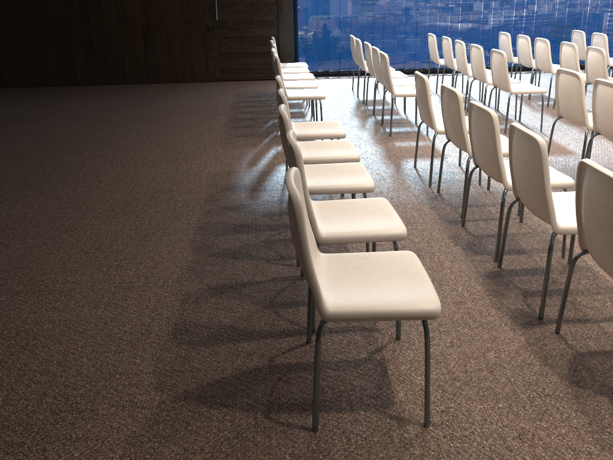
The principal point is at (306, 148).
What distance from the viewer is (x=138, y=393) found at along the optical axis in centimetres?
211

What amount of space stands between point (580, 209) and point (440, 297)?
88 cm

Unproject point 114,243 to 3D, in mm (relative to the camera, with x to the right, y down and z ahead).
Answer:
(-1247, 612, 3399)

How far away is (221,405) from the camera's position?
205 cm

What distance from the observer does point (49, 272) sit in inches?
120

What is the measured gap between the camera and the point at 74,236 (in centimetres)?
350

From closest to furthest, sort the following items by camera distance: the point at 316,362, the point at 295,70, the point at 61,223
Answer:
the point at 316,362 < the point at 61,223 < the point at 295,70

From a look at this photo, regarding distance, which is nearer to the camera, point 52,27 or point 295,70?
point 295,70

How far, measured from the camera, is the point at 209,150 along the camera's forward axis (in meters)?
5.40

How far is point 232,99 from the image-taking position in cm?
800

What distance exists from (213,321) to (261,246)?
806mm

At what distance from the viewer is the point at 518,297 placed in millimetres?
2721

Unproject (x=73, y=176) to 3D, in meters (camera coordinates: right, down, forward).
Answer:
(-2.07, 0.25, 4.67)

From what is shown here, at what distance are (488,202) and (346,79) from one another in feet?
19.5

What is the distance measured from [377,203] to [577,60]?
15.9 feet

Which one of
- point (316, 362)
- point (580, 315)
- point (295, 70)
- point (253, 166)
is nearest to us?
point (316, 362)

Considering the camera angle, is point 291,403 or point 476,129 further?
point 476,129

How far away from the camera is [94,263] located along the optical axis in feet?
10.3

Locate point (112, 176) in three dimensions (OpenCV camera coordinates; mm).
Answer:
(-1722, 249, 4650)

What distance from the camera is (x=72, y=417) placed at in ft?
6.56

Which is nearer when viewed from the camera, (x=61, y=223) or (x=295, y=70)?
(x=61, y=223)

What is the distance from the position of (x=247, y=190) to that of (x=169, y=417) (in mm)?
2375

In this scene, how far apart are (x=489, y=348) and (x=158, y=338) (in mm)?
1510
